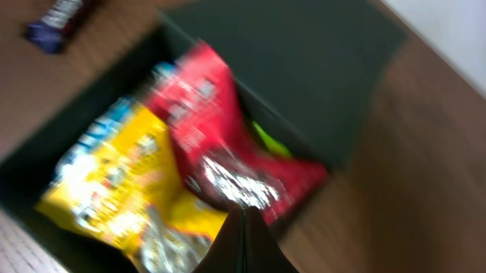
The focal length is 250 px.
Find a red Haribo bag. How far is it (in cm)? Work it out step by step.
Pixel: (231, 173)
Edge pixels: (166, 82), (287, 211)
Apparent size = √((287 - 166)² + (211 - 82)²) = 177 px
Physical size ≈ 13.2 cm
Distance from the camera = focal length × physical size / apparent size = 250 × 13.2 / 177 = 18.6 cm
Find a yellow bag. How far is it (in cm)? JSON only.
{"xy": [120, 201], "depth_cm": 17.6}
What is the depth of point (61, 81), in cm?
26.4
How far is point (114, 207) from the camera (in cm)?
17.6
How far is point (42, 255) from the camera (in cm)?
23.3
